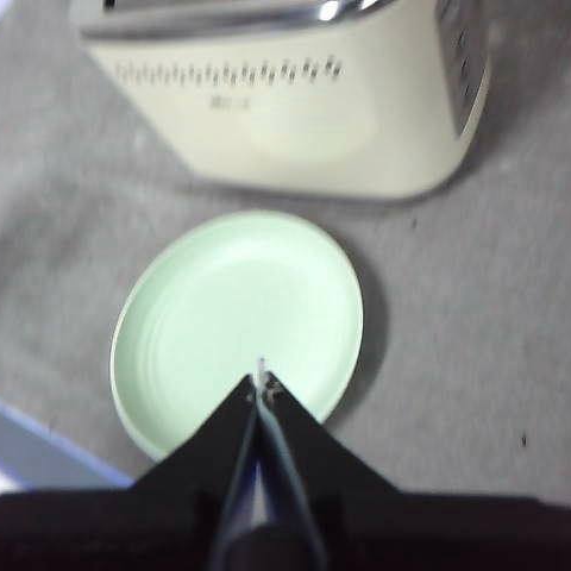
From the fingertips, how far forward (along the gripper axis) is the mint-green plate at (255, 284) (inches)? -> 10.7 in.
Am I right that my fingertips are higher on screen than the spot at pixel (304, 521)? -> Yes.
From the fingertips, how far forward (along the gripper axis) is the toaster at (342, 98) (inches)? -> 8.2 in.
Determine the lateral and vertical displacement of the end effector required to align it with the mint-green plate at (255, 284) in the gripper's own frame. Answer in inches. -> Left: 0.1 in / down: 3.1 in.
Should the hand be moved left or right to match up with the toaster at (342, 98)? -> Right.
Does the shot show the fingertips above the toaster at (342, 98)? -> No.
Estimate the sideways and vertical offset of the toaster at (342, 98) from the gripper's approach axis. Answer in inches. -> Right: 1.9 in / up: 2.4 in.
